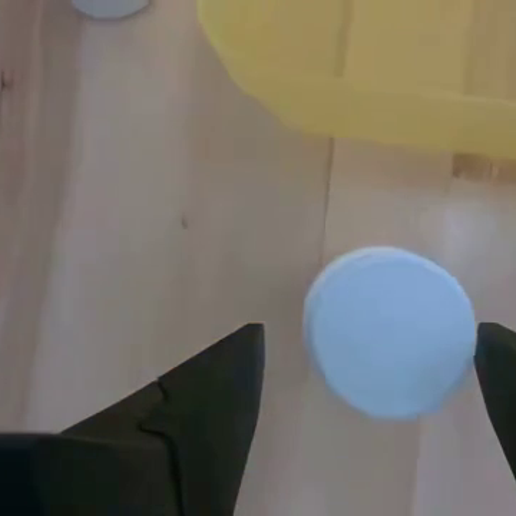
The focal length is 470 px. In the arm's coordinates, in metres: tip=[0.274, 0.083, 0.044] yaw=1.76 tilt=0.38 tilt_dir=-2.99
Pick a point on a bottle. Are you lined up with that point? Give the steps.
Bottle: at (389, 333)
Where the gripper would land: (373, 341)
Gap right in the image ≈ 0.002 m
Gap up in the image ≈ 0.004 m
Image right, in the arm's axes = (cos(yaw), sin(yaw)) = (cos(1.76), sin(1.76)) = (-0.188, 0.982)
Image up, in the arm's axes = (-sin(yaw), cos(yaw)) = (-0.982, -0.188)
Move = gap right × image right + gap up × image up = 0.002 × (-0.188, 0.982) + 0.004 × (-0.982, -0.188) = (-0.004, 0.001) m
Goal = tip + move = (0.274, 0.083) + (-0.004, 0.001) = (0.270, 0.084) m
Distance to move = √((-0.004)² + 0.001²) = 0.004 m
Lined up (within 0.02 m)? 0.004 < 0.02, so yes
